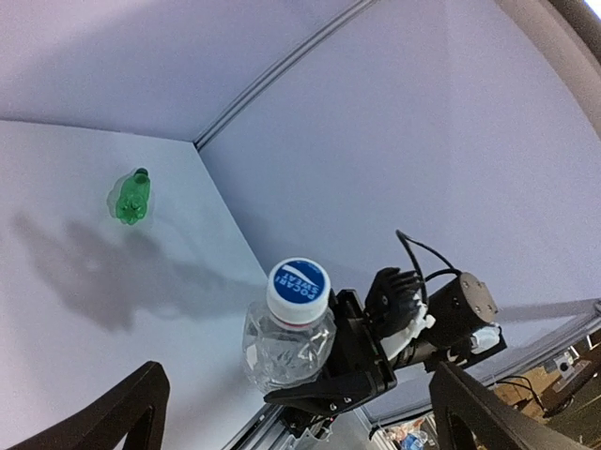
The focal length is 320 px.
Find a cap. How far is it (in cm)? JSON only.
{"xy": [299, 285], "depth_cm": 14.5}
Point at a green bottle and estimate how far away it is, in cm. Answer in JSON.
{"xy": [132, 203], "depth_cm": 52.9}
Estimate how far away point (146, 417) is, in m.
0.079
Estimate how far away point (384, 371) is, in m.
0.232
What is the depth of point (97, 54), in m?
0.454
